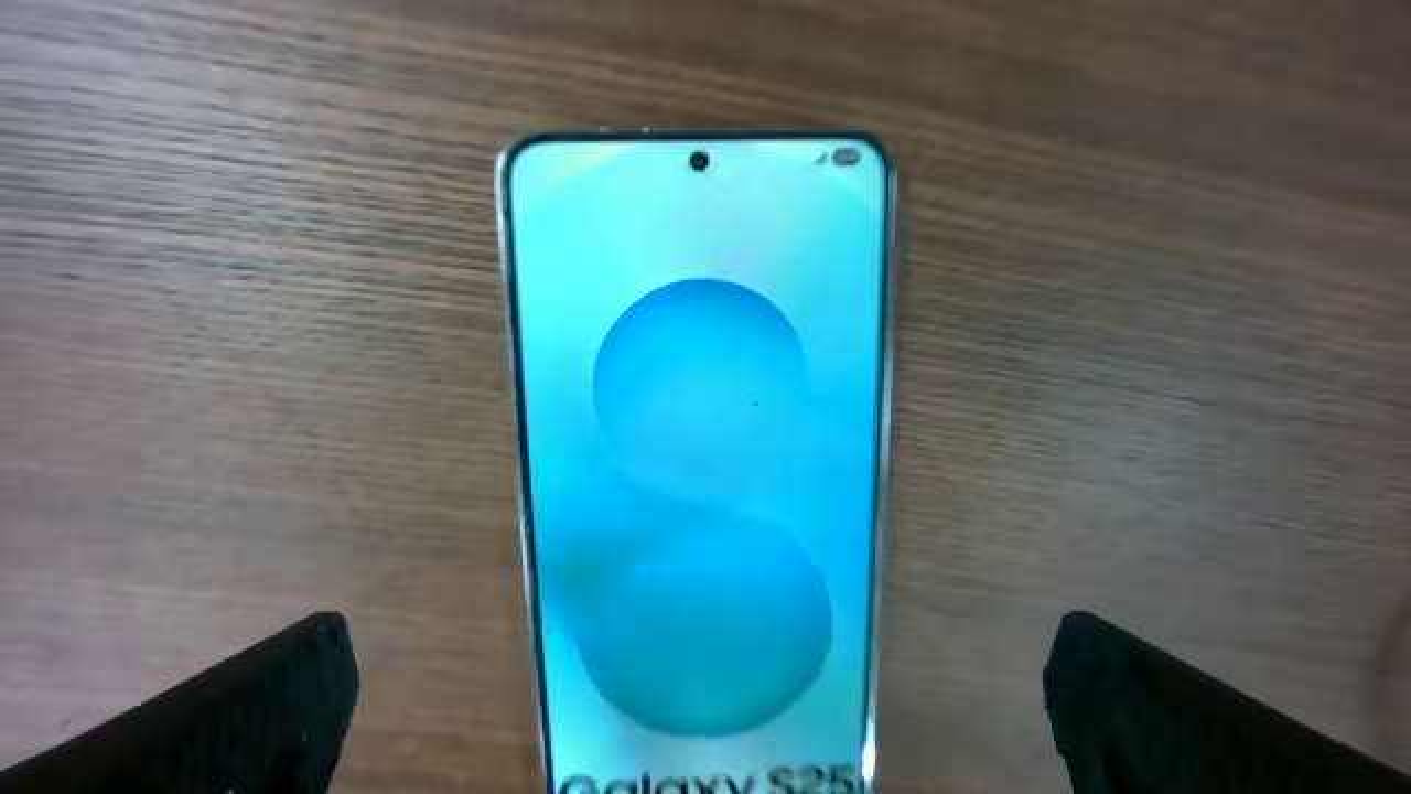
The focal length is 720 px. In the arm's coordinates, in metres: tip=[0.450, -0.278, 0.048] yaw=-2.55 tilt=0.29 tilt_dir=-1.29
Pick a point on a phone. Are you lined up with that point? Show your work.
Phone: at (697, 243)
Spot straight below the gripper: (681, 528)
Offset right in the image ≈ 0.003 m
Offset up in the image ≈ 0.055 m
Image right, in the arm's axes = (cos(yaw), sin(yaw)) = (cos(-2.55), sin(-2.55)) = (-0.830, -0.558)
Image up, in the arm's axes = (-sin(yaw), cos(yaw)) = (0.558, -0.830)
Move = offset right × image right + offset up × image up = 0.003 × (-0.830, -0.558) + 0.055 × (0.558, -0.830) = (0.028, -0.047) m
Goal = tip + move = (0.450, -0.278) + (0.028, -0.047) = (0.478, -0.325) m
Length of the move = √(0.028² + (-0.047)²) = 0.055 m
Lined up (within 0.02 m)? 0.055 ≥ 0.02, so no
